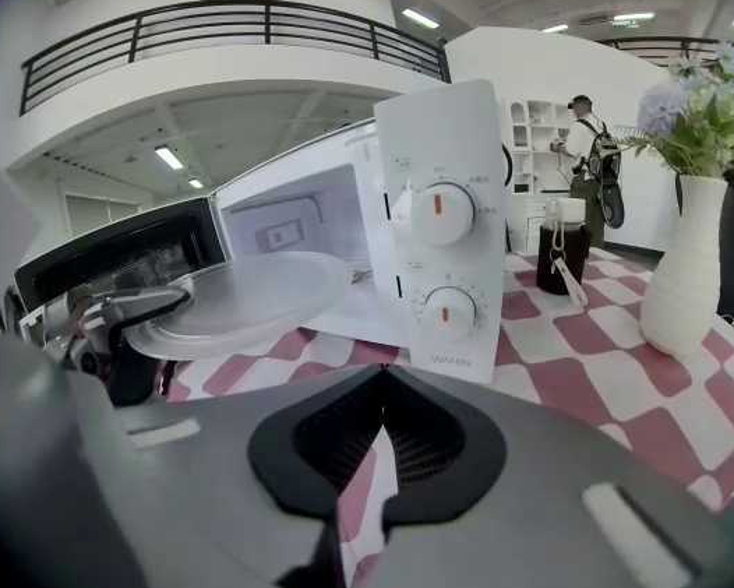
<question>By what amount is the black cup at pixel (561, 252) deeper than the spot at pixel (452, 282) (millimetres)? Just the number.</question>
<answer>96</answer>
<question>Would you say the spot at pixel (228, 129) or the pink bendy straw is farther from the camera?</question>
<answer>Not in this picture.</answer>
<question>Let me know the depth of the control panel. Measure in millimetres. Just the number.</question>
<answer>139</answer>
